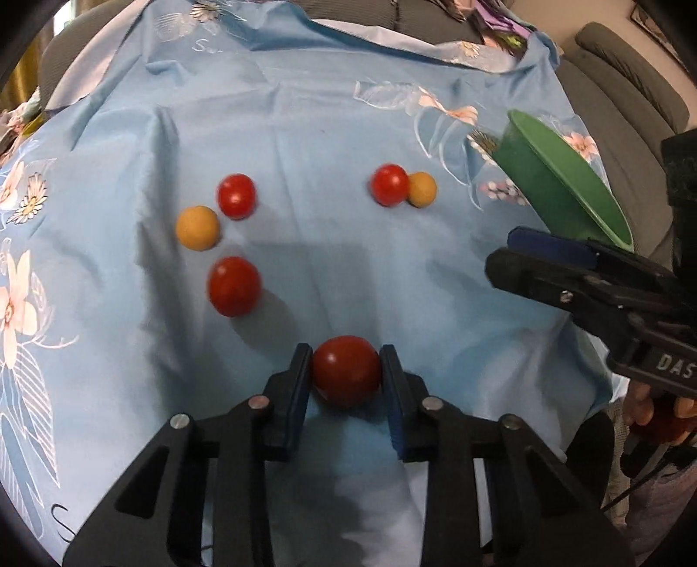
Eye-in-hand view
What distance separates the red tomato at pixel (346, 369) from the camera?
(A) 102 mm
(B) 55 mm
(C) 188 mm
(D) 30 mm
A
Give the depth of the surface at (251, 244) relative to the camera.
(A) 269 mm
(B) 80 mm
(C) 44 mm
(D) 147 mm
D
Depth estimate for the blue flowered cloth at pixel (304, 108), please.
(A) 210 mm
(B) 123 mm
A
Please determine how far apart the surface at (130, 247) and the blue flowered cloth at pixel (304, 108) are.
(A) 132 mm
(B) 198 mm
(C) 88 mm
B
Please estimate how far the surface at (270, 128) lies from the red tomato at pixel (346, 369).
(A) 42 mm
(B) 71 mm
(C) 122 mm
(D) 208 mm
D
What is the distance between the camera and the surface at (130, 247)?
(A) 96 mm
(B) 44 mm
A
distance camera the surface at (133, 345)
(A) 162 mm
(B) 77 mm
B
